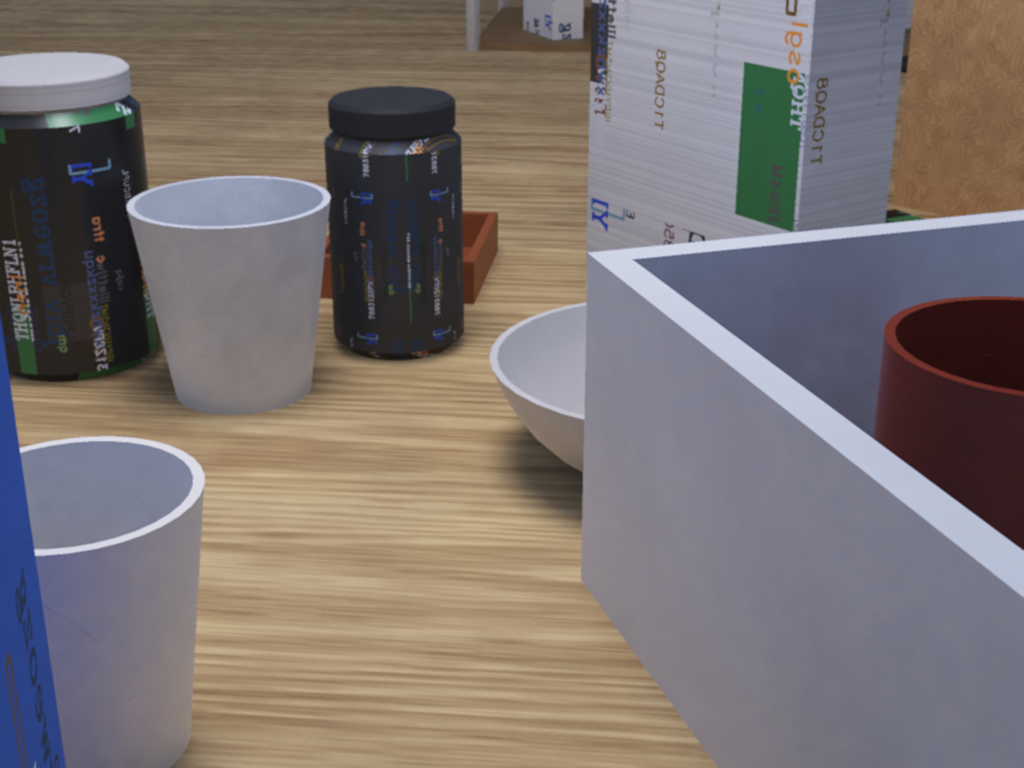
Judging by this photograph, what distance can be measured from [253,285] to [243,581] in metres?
0.15

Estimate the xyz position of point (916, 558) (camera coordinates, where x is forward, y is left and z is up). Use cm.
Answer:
(29.3, -8.3, -3.6)

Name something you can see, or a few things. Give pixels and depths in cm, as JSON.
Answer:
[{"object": "cup", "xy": [235, 286], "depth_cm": 60.5}]

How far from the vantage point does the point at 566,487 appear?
1.870ft

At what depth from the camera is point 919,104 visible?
93.0 cm

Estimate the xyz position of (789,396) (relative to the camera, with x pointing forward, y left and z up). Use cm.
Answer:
(34.8, -6.8, -0.3)

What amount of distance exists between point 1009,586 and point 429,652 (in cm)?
23.4

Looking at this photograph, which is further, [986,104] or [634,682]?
[986,104]

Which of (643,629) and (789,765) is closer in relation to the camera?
(789,765)

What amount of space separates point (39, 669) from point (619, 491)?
0.21 m

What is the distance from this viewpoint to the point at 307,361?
0.65 metres

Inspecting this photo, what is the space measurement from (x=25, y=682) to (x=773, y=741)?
0.19 m

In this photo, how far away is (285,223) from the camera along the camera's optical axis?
0.60 metres

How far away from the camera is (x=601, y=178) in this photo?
0.76m

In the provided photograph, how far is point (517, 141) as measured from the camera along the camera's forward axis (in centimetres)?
114.3

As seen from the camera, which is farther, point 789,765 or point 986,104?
point 986,104

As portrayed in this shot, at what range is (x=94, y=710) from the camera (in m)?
0.38

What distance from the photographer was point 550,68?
4.757 ft
